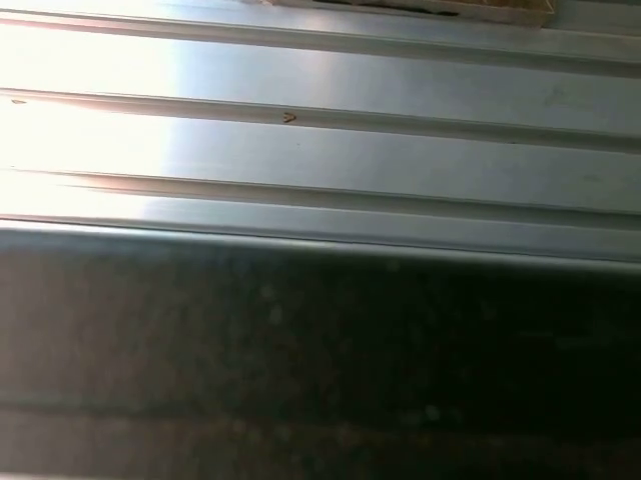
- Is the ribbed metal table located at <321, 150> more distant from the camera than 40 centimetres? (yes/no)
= no
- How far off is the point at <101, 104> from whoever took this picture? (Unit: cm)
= 19.2
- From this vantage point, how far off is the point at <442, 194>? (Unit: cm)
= 19.3
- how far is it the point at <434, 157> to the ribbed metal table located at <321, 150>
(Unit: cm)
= 5.6
